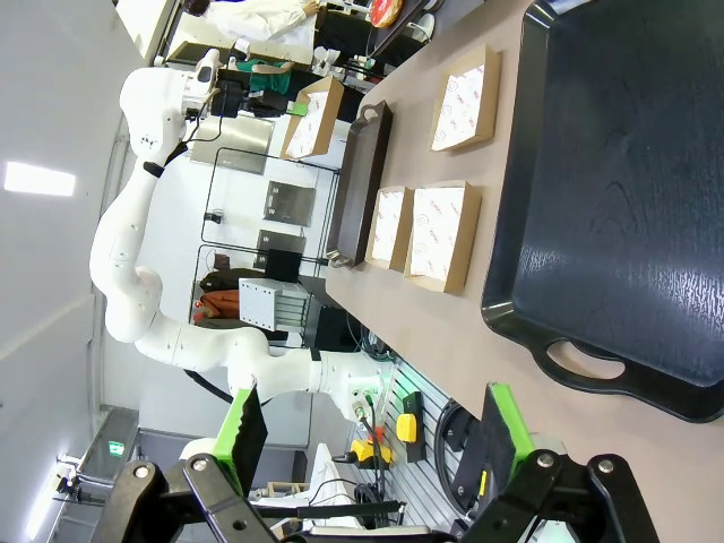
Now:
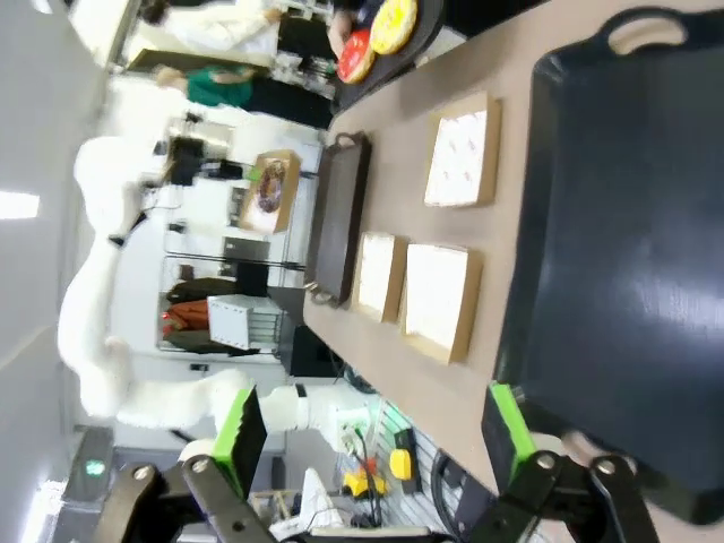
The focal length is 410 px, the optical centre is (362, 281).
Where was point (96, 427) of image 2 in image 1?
[122, 407]
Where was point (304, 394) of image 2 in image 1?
[318, 358]
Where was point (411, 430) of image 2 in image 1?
[418, 393]
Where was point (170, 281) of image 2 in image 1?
[204, 269]
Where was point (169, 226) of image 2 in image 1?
[206, 216]
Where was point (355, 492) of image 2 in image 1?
[361, 458]
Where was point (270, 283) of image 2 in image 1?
[302, 272]
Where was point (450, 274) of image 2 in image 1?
[451, 207]
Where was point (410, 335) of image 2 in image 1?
[413, 275]
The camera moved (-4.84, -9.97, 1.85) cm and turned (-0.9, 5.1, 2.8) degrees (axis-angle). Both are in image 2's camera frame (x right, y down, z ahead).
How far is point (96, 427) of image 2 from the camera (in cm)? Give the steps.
Same point in image 1: (122, 407)
Lens distortion: too large to triangulate
Depth by eye ≈ 386.8 cm
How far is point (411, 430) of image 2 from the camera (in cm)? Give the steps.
Same point in image 1: (418, 393)
Lens distortion: too large to triangulate
Depth by eye ≈ 85.8 cm
